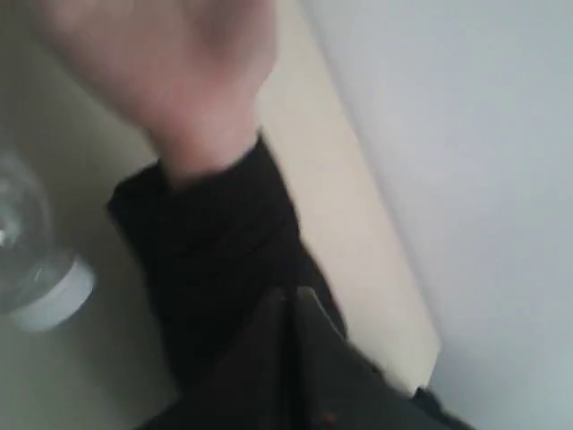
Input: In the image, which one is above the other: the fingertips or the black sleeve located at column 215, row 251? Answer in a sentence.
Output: The black sleeve located at column 215, row 251 appears above the fingertips in the image.
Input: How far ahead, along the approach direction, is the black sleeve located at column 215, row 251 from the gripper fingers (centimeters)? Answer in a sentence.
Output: The forward offset of the black sleeve located at column 215, row 251 from the gripper's fingertips along the approach axis is 9.0 centimeters.
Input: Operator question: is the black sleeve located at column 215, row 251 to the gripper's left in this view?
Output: Yes.
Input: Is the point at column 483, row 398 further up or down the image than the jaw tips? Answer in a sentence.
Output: In the image, the point at column 483, row 398 appears further down.
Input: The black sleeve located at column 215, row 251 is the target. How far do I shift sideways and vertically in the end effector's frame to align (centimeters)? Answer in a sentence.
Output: To line the gripper up with the black sleeve located at column 215, row 251 in its own frame, it should move 3.2 centimeters left and 2.6 centimeters down.
